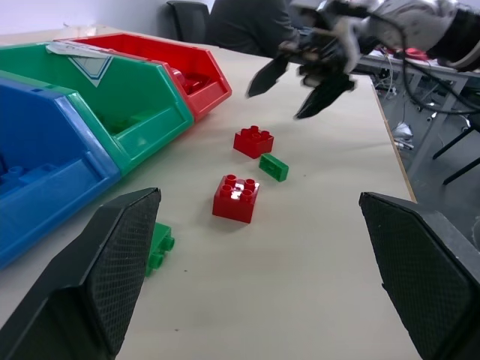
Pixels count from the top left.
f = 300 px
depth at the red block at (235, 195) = 22 cm
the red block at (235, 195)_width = 3 cm
